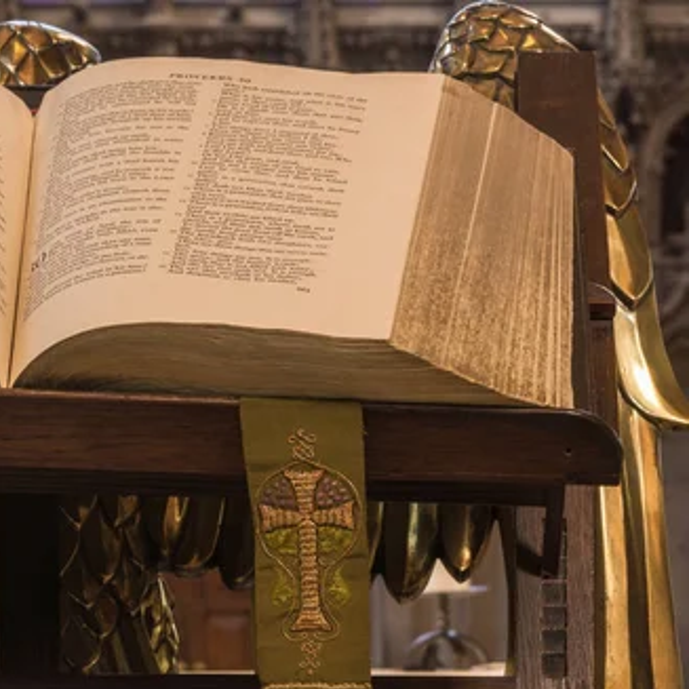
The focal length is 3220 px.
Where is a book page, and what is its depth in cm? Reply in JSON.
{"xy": [220, 199], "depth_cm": 173.6}
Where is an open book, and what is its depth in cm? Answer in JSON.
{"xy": [38, 228], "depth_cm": 179.7}
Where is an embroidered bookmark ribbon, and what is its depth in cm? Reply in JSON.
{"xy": [312, 580], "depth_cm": 169.3}
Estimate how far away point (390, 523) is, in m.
2.199
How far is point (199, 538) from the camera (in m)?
2.265
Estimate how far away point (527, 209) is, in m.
1.798
